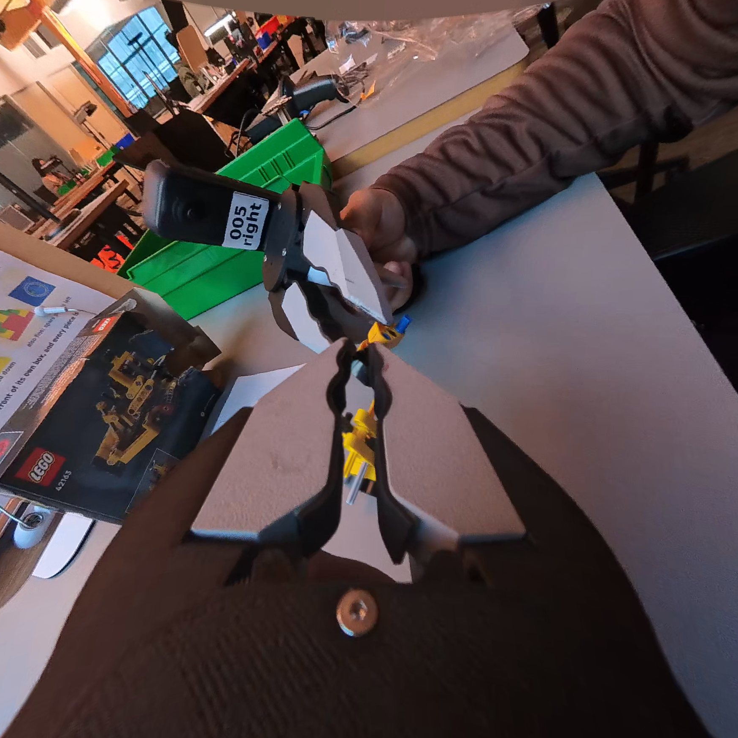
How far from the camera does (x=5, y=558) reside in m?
0.23

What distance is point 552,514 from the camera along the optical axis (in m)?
0.07

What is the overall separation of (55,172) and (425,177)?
22.699ft

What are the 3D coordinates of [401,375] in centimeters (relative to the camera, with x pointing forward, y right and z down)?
(10.8, 1.0, 0.2)

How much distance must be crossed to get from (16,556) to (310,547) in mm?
313

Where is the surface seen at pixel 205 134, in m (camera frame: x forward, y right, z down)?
(2.627, -1.269, -1.799)

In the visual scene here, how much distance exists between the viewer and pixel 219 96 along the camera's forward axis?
2909 millimetres

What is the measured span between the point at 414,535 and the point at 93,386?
277mm

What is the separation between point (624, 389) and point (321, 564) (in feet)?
0.65

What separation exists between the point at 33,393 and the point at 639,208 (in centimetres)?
51.3

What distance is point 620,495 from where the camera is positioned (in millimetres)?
160

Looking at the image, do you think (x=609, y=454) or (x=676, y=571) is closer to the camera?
(x=676, y=571)

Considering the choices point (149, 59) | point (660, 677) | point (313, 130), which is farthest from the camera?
point (149, 59)

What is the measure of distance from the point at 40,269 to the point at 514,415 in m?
0.47

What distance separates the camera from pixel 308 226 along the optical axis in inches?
8.42

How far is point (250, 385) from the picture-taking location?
34.1 centimetres

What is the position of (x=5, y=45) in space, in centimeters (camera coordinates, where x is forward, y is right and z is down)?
(487.1, -524.8, -464.8)

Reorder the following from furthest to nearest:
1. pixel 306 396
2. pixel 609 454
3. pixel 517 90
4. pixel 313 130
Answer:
1. pixel 313 130
2. pixel 517 90
3. pixel 609 454
4. pixel 306 396

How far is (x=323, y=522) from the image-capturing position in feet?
0.23

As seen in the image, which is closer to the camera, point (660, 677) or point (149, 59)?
point (660, 677)

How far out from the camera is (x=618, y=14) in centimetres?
24.8

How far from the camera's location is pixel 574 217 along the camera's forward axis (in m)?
0.28

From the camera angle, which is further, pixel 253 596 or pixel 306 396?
pixel 306 396
